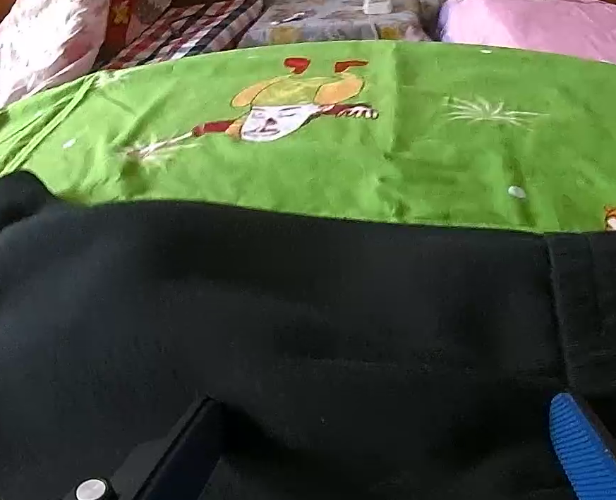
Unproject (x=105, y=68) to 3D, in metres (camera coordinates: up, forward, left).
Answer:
(0.501, 1.043, 0.579)

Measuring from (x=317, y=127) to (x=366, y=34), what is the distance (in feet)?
3.06

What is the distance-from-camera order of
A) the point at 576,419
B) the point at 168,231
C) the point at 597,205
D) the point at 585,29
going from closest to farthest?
the point at 576,419, the point at 168,231, the point at 597,205, the point at 585,29

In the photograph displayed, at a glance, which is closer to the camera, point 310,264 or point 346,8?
point 310,264

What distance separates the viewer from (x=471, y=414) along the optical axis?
0.339 ft

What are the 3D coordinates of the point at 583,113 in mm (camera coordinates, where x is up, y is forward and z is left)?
(110, 270, -202)

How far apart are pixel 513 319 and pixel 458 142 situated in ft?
0.52

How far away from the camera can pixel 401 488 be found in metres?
0.10

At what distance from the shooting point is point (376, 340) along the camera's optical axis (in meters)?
0.12

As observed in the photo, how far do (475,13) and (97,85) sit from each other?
82.1 centimetres

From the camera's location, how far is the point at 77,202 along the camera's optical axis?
262 millimetres

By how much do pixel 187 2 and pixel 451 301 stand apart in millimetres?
1634

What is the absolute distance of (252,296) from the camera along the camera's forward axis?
0.14 meters

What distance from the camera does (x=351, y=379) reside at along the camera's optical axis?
11.4 cm

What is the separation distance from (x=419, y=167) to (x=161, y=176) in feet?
0.52

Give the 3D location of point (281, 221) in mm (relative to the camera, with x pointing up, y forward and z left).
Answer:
(11, 165, 10)

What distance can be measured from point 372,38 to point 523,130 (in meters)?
0.94

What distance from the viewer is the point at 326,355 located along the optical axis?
0.403 feet

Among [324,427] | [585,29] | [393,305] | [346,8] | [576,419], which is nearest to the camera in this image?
[576,419]

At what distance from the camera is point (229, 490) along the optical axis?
4.09 inches

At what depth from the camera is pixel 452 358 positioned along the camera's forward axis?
11.6 centimetres

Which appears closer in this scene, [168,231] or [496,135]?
[168,231]

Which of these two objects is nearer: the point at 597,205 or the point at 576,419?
the point at 576,419
